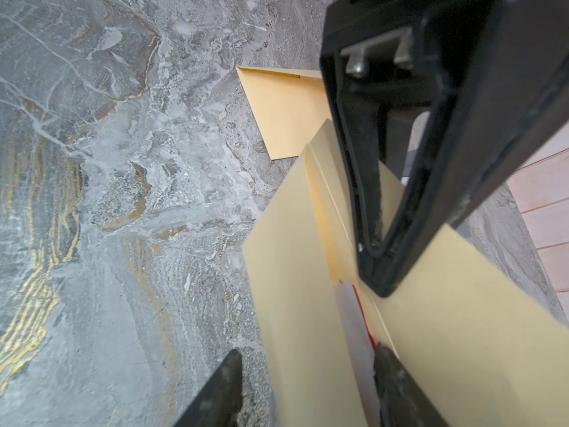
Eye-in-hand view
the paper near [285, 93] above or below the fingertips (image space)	above
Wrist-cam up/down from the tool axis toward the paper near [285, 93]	up
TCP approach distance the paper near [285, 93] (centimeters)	26.8
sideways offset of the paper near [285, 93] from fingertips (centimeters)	3.5 to the left
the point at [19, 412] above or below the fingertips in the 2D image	below
